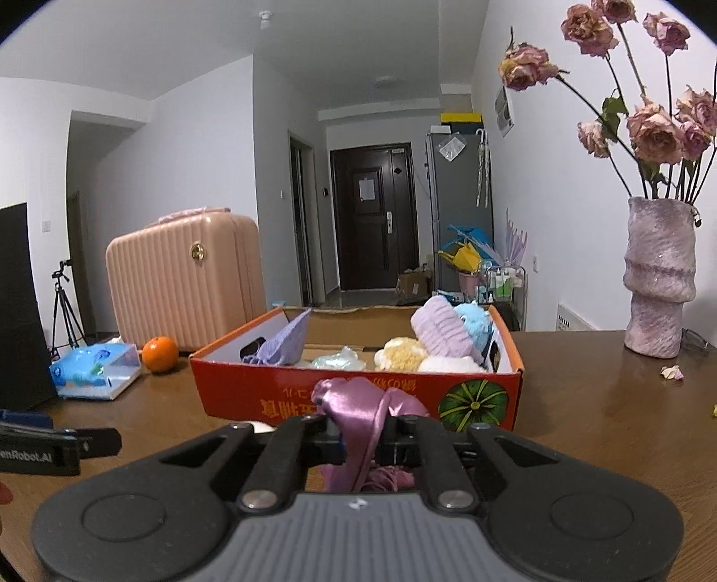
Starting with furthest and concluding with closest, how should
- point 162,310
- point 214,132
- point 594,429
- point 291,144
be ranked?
point 291,144
point 214,132
point 162,310
point 594,429

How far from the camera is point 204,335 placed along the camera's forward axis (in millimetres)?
511

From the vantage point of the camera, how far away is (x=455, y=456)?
0.238 ft

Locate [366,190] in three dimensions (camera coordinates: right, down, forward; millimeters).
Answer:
(104, -1907, 4508)

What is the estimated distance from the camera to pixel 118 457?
0.836ft

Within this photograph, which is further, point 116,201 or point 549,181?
point 116,201

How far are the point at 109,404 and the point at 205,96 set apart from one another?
10.530 feet

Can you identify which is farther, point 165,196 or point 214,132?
point 165,196

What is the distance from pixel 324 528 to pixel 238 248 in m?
0.53

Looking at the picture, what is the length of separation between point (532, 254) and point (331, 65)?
2757 millimetres

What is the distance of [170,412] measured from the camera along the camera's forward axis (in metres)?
0.35

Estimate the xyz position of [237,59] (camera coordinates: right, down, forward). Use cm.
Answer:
(-112.2, -243.7, 219.9)

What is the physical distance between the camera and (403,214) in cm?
452.2

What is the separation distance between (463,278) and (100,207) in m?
4.07

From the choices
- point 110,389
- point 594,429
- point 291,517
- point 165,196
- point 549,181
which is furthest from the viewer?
point 165,196

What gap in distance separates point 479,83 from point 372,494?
3380 mm

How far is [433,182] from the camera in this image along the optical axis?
2.71 metres

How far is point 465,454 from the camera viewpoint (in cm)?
8.1

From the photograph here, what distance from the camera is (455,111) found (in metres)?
3.01

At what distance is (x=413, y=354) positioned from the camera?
0.33 metres

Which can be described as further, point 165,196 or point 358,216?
point 358,216

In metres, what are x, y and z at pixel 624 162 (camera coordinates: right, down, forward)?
(0.748, -0.454, 0.633)

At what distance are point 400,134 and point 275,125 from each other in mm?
2047
